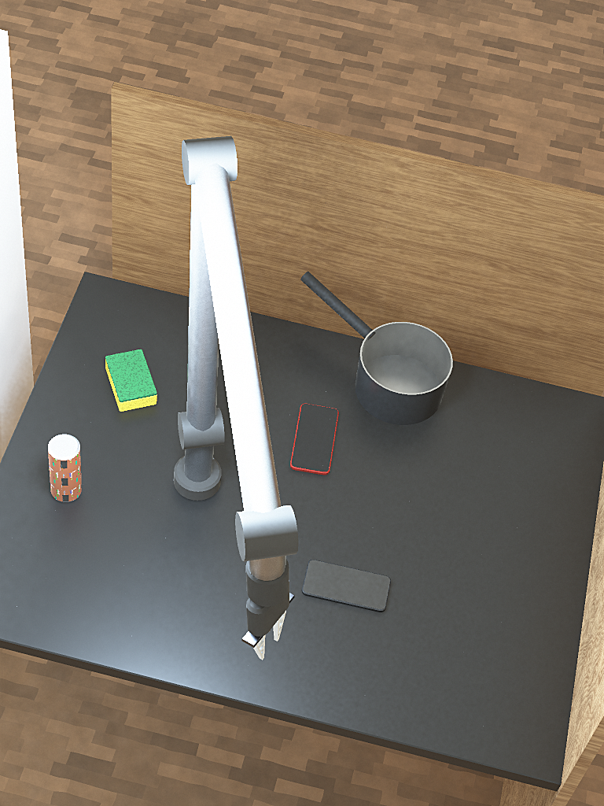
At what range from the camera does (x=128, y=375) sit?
272.1 cm

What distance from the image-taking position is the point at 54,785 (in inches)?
116.61

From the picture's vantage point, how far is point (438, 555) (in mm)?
2593

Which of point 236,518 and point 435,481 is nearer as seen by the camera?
point 236,518

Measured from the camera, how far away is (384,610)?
2.512 m

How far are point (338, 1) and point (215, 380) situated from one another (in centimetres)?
242.9

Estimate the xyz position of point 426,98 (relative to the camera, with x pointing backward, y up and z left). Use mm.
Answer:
(-4299, 869, -356)

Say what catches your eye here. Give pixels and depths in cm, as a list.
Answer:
- phone (314,439): 270.7 cm

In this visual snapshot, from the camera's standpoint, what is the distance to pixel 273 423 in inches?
107.50

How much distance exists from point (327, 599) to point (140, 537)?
33.5cm

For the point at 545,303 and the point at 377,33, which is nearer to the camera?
the point at 545,303

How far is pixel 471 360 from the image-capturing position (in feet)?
10.387

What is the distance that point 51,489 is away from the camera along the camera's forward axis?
2.574m

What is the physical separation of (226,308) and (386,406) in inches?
30.50

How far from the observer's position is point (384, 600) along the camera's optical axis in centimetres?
251.9

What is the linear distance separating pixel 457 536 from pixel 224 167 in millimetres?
859

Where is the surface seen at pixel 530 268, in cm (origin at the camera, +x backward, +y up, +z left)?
(-292.0, 26.0, -44.4)

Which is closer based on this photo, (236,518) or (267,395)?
(236,518)
